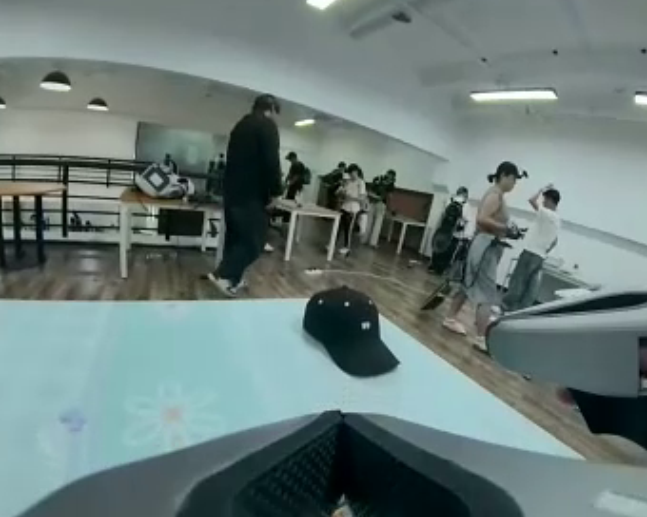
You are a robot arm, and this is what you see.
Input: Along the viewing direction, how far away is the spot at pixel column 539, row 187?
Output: 397.5 cm
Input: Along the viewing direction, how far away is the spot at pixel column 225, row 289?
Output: 252.5 cm
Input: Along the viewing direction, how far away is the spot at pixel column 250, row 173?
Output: 221.5 cm
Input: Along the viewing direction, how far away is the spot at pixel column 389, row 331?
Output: 75.6 cm
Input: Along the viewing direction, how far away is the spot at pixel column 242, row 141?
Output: 218.0 cm
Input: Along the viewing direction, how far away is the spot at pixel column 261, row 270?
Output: 328.1 cm
